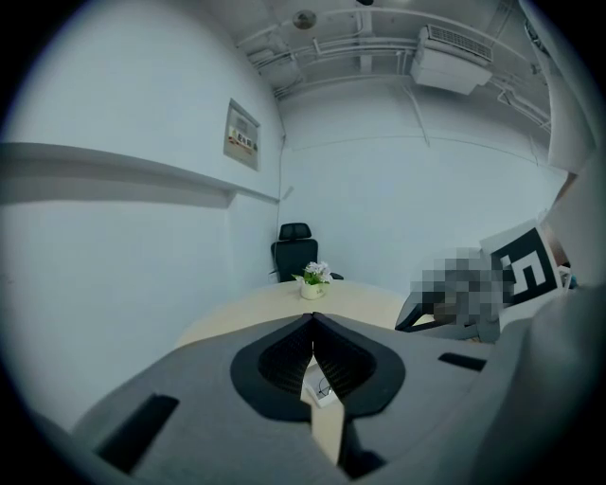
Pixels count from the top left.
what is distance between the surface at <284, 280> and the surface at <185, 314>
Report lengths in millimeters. 935
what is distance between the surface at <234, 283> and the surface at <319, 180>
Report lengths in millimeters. 1367
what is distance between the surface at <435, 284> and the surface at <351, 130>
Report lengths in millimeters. 1901
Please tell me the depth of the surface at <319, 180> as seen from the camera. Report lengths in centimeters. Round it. 155
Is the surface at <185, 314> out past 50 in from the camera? nope
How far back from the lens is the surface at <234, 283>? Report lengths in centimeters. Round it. 110
